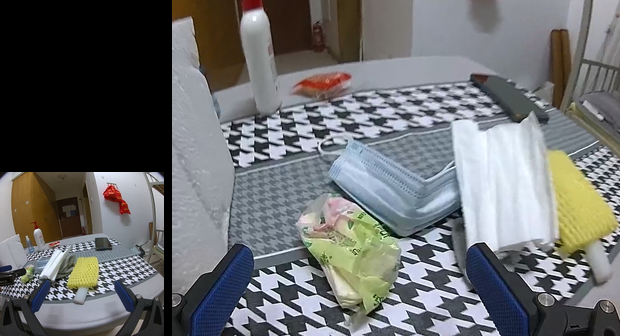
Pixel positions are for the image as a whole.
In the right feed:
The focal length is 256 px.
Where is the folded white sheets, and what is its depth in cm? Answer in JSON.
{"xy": [502, 180], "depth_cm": 16.6}
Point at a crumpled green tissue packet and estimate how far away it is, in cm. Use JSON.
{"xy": [353, 251], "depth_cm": 14.1}
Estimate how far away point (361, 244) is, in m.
0.143
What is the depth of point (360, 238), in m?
0.146
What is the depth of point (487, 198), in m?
0.162
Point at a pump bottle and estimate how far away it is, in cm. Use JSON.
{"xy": [260, 56], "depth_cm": 28.2}
